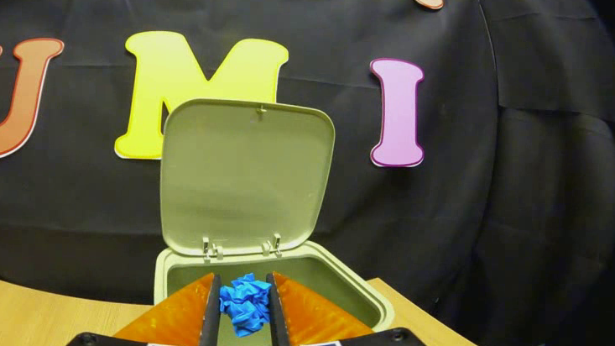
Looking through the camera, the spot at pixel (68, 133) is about 31.8 centimetres away.
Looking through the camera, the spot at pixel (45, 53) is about 25.9 centimetres away.
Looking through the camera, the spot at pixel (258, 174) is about 26.9 centimetres away.
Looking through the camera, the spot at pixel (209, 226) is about 25.8 centimetres away.
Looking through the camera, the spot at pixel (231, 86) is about 46.8 centimetres away.
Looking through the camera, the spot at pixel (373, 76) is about 60.8 centimetres away.
